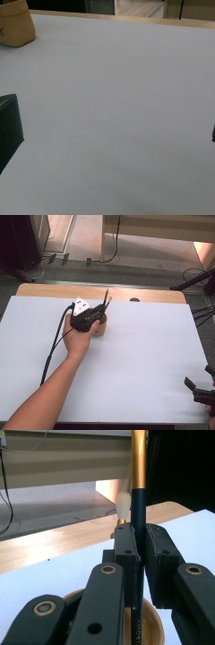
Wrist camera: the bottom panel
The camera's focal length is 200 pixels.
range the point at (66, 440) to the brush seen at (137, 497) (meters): 1.43
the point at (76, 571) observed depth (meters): 0.26
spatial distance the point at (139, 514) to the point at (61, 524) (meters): 1.62
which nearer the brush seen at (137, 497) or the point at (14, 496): brush seen at (137, 497)
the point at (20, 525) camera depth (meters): 1.58
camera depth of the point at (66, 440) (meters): 1.33
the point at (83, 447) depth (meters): 1.42
